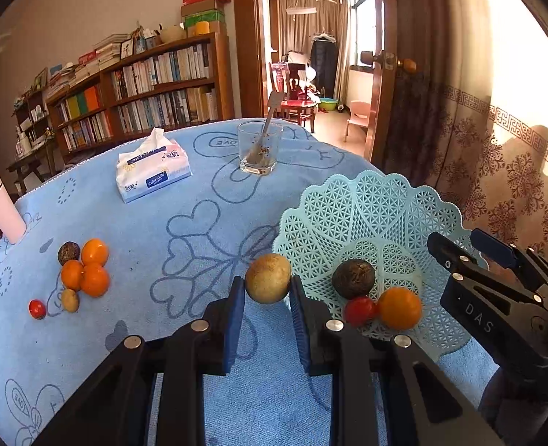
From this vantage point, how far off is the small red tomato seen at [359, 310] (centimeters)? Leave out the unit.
17.0

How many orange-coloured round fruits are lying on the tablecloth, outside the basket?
Three fruits

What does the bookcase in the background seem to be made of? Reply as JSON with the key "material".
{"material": "wood"}

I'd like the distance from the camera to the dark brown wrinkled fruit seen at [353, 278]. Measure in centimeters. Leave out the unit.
18.9

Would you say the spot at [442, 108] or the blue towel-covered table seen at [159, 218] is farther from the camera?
spot at [442, 108]

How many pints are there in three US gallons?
There are 24 US pints in three US gallons.

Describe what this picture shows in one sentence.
A black gripper holds a brownish round fruit beside a pale basket on a blue-covered table, with more fruit nearby and bookshelves in the background.

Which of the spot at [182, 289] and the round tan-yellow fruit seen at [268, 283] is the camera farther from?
spot at [182, 289]

